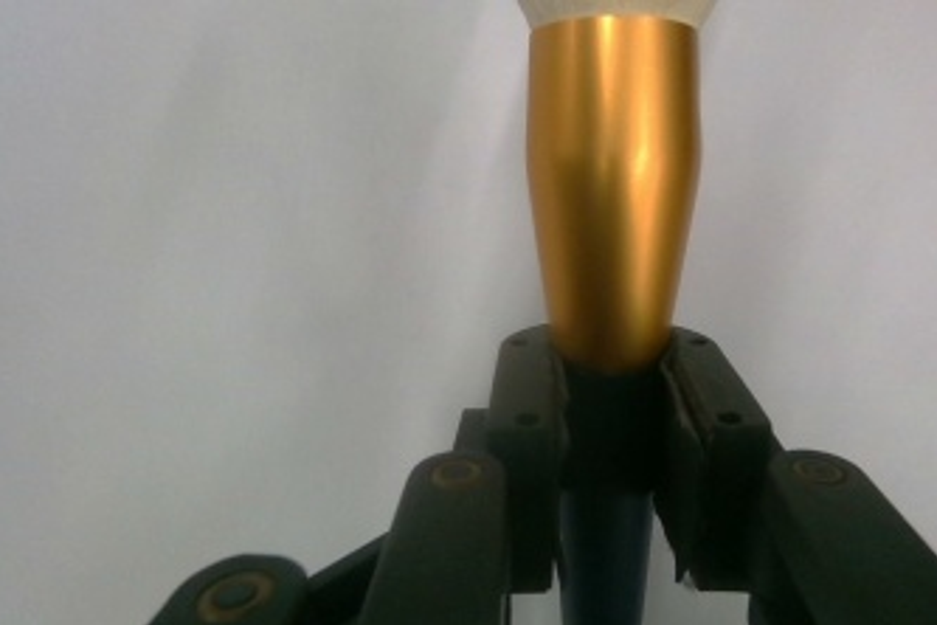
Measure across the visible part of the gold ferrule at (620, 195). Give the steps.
Physical size ~ 2.1 cm
Edges: (533, 195), (693, 195)
Size in pixels = 693 - 533 = 160 px
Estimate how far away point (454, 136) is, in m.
0.147
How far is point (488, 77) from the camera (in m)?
0.149
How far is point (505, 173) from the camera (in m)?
0.149
